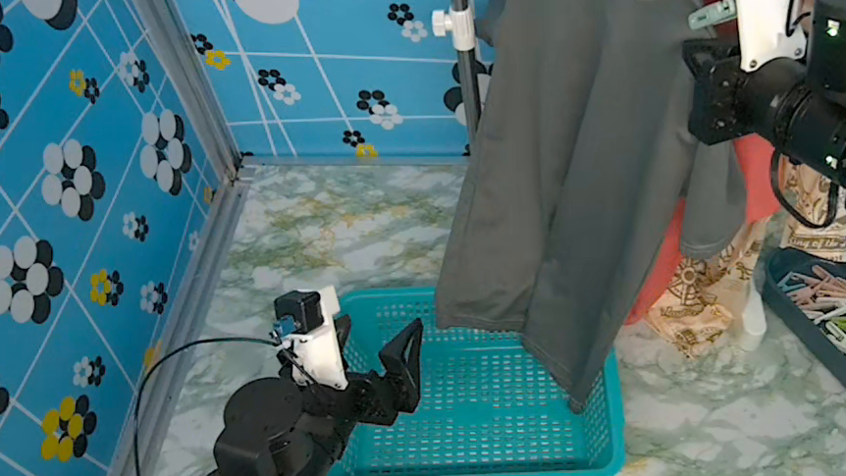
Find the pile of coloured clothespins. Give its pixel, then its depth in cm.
(826, 301), 102.9 cm
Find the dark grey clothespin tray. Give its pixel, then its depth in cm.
(834, 310), 102.1 cm
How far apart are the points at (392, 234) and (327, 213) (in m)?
0.113
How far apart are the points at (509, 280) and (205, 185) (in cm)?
60.4
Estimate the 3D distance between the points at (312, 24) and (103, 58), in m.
0.281
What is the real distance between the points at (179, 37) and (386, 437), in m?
0.649
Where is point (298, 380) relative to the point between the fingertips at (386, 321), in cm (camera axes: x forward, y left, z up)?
-7.1, 6.6, -4.4
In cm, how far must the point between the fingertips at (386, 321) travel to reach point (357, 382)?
10.8
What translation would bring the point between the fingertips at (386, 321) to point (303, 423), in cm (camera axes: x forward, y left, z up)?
-19.7, 2.2, -4.9
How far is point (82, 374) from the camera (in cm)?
88.9
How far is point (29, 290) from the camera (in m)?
0.793
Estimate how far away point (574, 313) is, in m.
0.899
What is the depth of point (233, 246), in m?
1.128
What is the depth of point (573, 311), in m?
0.899
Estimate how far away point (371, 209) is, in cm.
116.6
